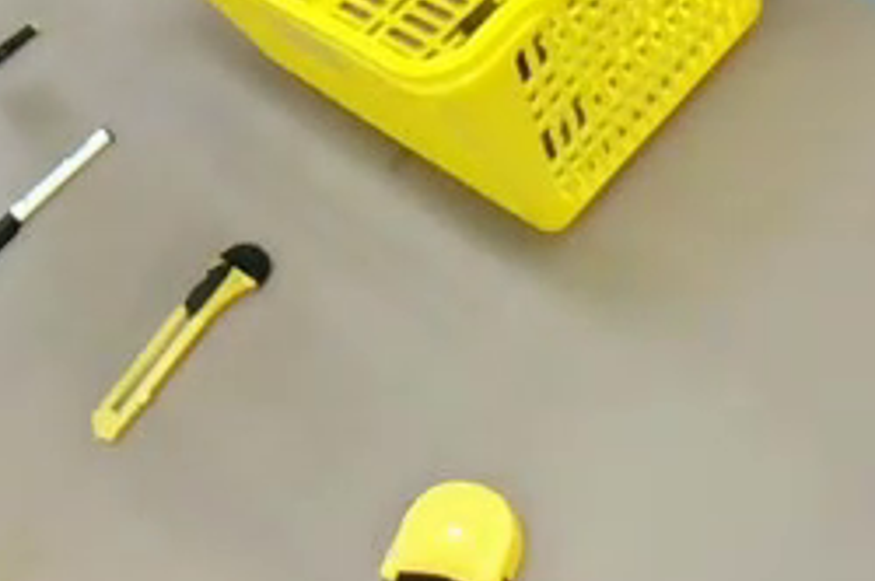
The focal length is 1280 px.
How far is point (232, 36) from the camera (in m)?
0.862
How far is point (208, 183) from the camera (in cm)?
79.3
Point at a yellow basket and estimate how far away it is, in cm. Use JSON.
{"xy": [614, 68], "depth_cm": 61.7}
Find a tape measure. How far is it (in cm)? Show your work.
Location: (456, 551)
Edges: (401, 524), (524, 564)
Span in pixels = sqrt((524 - 401)**2 + (564 - 524)**2) = 129 px
Physical span ~ 6.2 cm
Depth = focal length * physical span / span in pixels = 1280 * 6.2 / 129 = 61.5 cm
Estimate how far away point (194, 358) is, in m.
0.723
